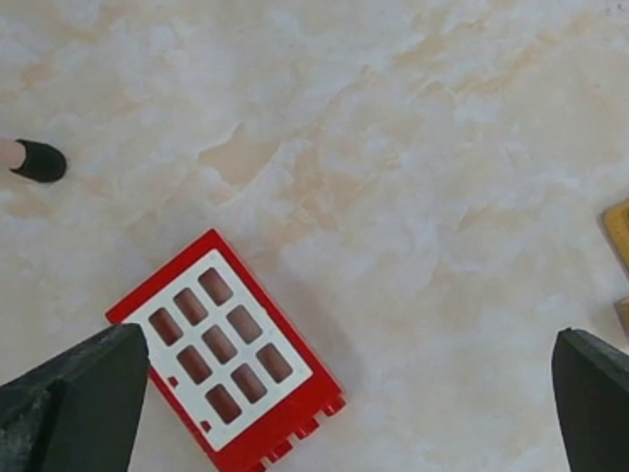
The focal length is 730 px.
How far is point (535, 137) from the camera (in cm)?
36.6
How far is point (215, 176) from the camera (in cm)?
37.4
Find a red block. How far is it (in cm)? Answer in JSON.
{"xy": [244, 381], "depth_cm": 32.1}
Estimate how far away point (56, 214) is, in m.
0.38
